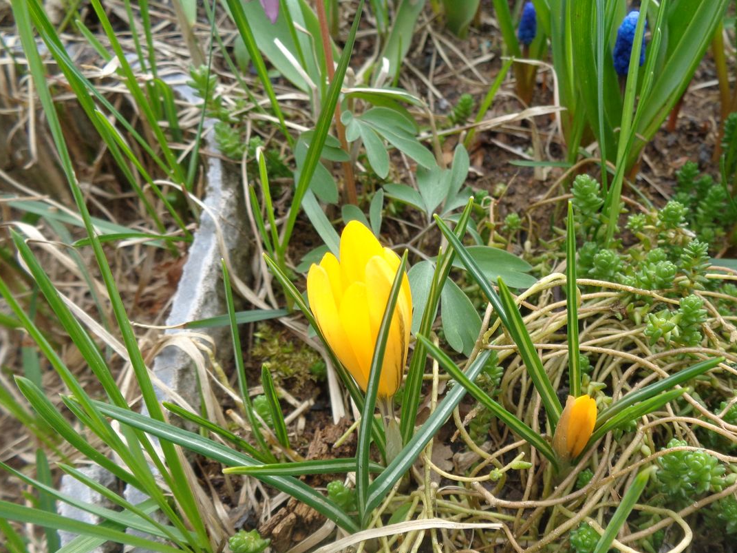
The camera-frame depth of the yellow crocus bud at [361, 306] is 196 mm.
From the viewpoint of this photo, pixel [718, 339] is 253 mm away.
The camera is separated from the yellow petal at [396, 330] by 204 mm.
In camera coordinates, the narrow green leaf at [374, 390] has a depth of 197 mm.
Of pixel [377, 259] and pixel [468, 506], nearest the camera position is pixel [377, 259].
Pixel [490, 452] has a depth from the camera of 249 mm.
